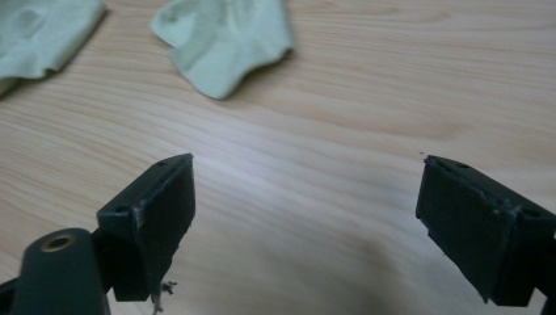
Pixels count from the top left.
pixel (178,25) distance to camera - 22 centimetres
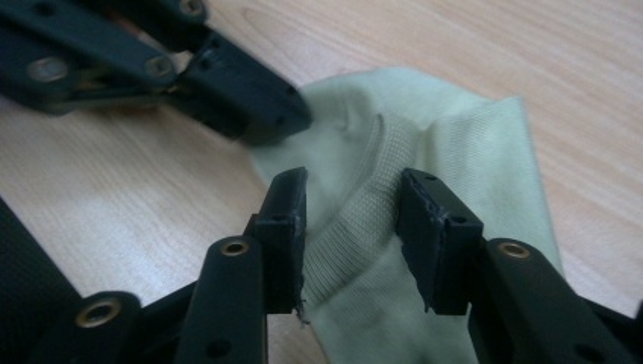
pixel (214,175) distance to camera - 12 centimetres
